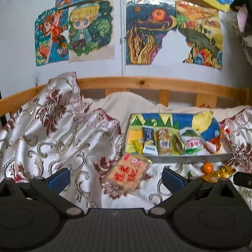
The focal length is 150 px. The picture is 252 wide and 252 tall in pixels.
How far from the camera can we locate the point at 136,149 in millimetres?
450

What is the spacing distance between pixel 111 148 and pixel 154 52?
51.4cm

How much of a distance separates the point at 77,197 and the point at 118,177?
0.112 metres

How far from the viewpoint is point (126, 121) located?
0.587 m

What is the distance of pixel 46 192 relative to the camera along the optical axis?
0.227ft

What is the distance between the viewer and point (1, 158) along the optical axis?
0.229 meters

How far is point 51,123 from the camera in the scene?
41.7cm

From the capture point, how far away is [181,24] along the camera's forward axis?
55.5cm

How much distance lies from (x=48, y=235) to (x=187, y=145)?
0.462 metres

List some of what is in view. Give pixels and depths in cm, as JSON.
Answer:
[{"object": "wall", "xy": [100, 69], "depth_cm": 70.6}, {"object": "wooden bed rail", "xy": [154, 82], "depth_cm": 63.9}, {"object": "grey tray", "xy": [189, 157], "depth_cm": 37.5}]

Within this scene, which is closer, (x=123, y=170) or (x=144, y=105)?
(x=123, y=170)

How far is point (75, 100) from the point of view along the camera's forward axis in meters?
0.583

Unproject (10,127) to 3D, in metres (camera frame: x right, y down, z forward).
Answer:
(-0.325, -0.002, 0.311)

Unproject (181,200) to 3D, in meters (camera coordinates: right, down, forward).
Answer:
(0.031, 0.039, 0.065)

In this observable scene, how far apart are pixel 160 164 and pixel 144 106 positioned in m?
0.310

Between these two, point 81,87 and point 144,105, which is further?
point 81,87

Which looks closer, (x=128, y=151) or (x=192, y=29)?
(x=128, y=151)

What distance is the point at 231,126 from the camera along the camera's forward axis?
0.485m
